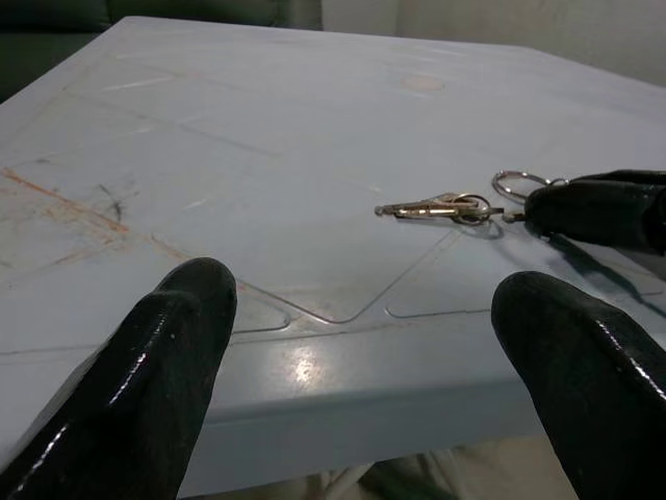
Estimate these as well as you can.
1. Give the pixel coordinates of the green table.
I can't see the green table here.
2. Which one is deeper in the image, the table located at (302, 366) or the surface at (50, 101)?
The surface at (50, 101) is more distant.
